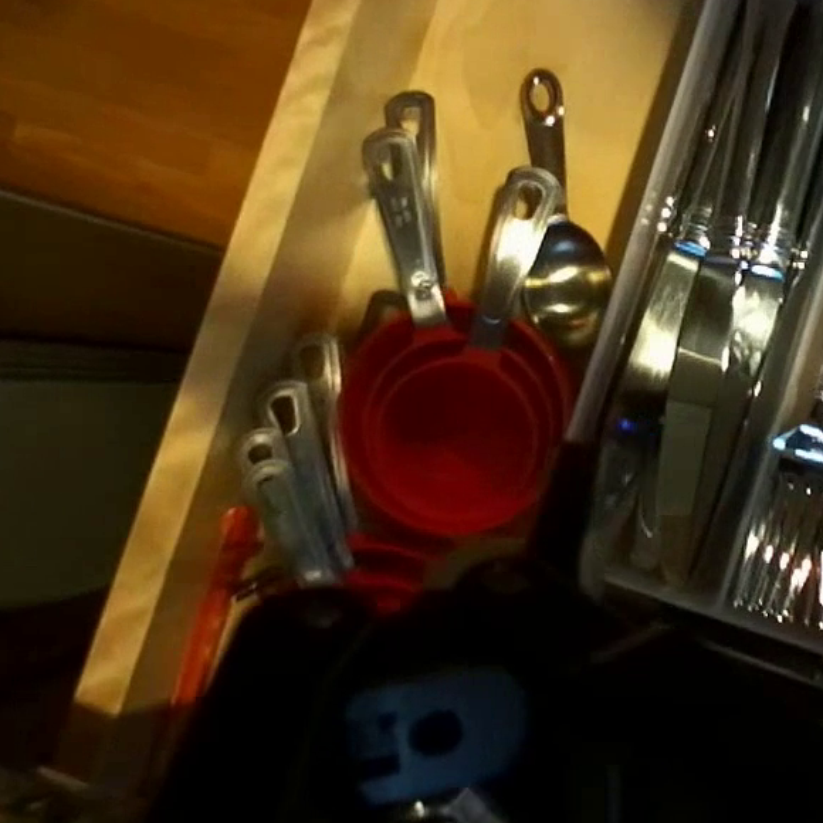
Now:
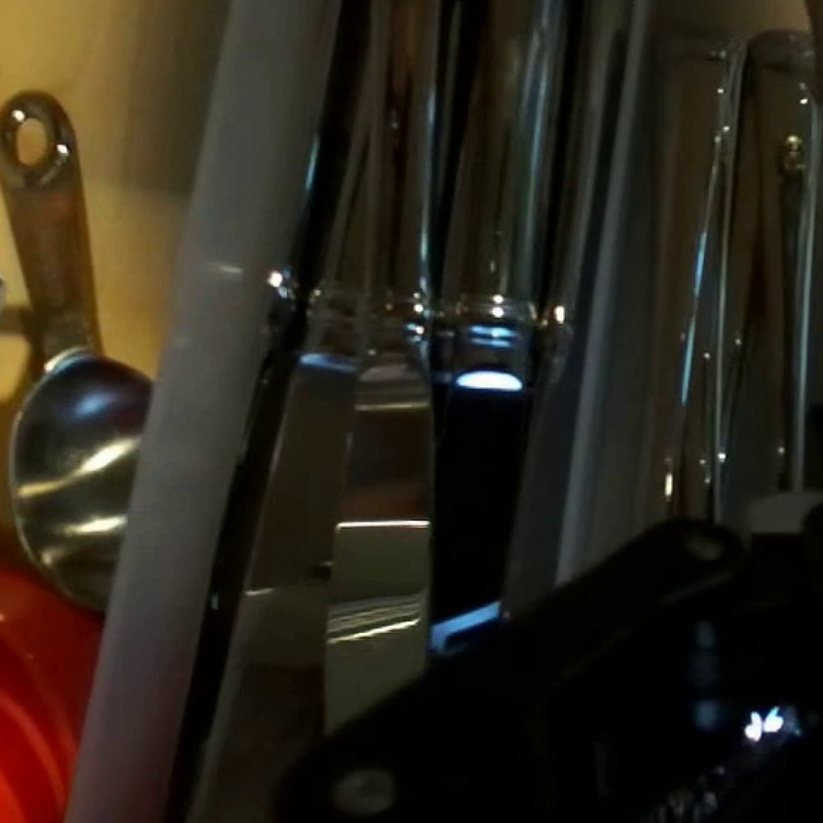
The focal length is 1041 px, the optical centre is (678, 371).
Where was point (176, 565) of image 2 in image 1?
[614, 333]
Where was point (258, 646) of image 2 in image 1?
[636, 378]
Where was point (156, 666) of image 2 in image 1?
[601, 376]
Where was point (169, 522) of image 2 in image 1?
[617, 313]
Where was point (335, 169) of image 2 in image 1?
[706, 148]
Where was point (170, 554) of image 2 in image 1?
[614, 338]
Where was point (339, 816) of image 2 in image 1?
on the gripper
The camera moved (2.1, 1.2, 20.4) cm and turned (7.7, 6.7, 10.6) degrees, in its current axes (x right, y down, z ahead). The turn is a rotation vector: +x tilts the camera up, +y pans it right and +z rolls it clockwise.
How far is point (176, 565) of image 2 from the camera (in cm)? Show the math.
Same point in image 1: (614, 333)
Lens distortion: small
Corrected for the turn = (614, 333) rotated by (-7.7, -6.7, -10.6) degrees = (497, 497)
Shift in x = 497 − 176 = 321 px
Pixels from centre = 497 − 678 = -181 px
Depth = (focal length × move right − pixels from centre × move ahead) ÷ shift = (1041 × 2.1 − (-181) × 20.4) ÷ 321 = (2186.1 − (-3692.4)) ÷ 321 = 5878.5 ÷ 321 = 18.3 cm
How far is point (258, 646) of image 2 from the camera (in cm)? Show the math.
Same point in image 1: (636, 378)
Lens distortion: small
Corrected for the turn = (636, 378) rotated by (-7.7, -6.7, -10.6) degrees = (528, 538)
Shift in x = 528 − 258 = 270 px
Pixels from centre = 528 − 678 = -150 px
Depth = (focal length × move right − pixels from centre × move ahead) ÷ shift = (1041 × 2.1 − (-150) × 20.4) ÷ 270 = (2186.1 − (-3060)) ÷ 270 = 5246.1 ÷ 270 = 19.4 cm
